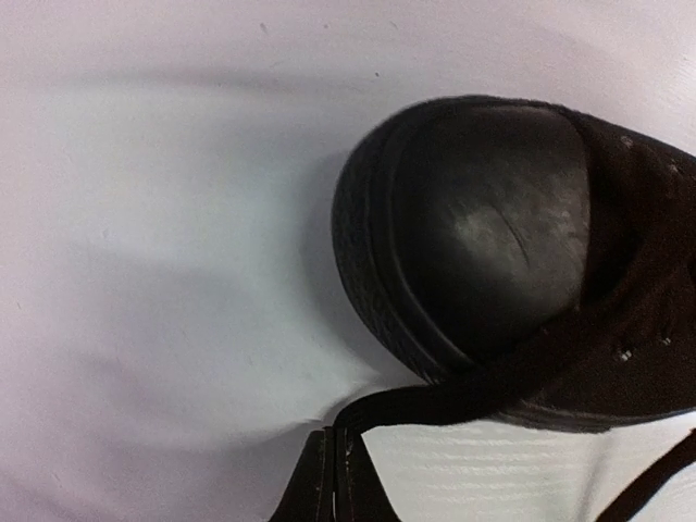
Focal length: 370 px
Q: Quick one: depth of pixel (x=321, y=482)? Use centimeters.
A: 6.8 centimeters
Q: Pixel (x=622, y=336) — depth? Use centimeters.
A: 6.3 centimeters
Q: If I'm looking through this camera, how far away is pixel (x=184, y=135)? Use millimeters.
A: 114 millimeters
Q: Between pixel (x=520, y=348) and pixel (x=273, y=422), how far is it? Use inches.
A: 2.8 inches
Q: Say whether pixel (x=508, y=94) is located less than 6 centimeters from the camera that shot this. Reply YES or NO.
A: NO
